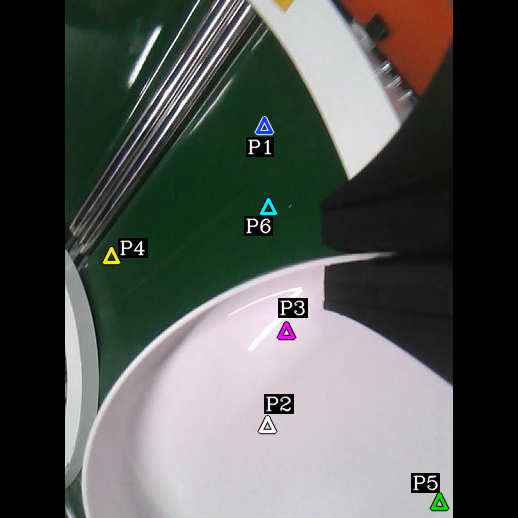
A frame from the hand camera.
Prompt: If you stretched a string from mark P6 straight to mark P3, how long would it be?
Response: About 346 mm

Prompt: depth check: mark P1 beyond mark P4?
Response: No

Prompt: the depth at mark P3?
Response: About 152 mm

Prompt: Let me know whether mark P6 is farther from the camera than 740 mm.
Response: No

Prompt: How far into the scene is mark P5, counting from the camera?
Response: About 166 mm

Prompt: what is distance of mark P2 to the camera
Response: About 167 mm

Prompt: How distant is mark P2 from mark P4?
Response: About 547 mm

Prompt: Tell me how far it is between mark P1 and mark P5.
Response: About 410 mm

